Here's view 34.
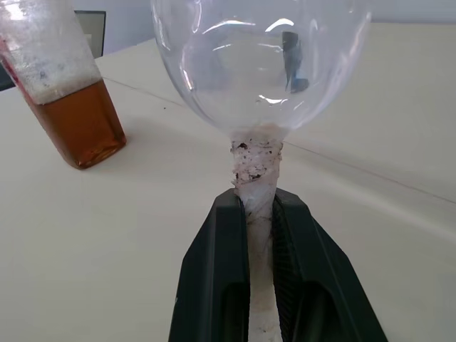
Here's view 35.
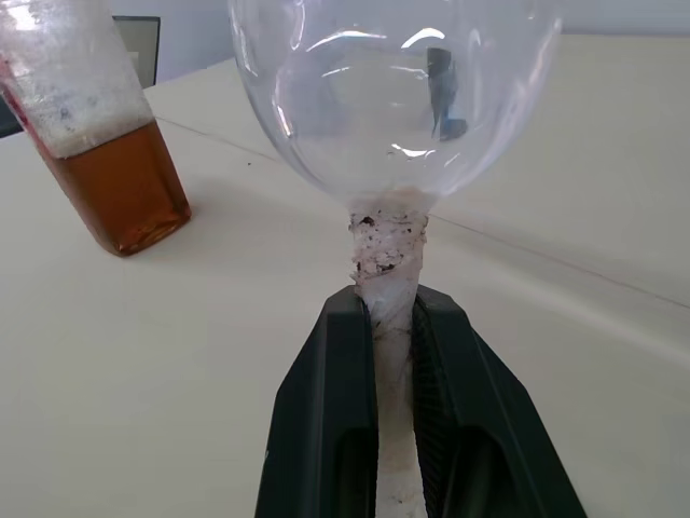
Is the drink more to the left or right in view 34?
Left.
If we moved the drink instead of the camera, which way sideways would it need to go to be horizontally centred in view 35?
Right.
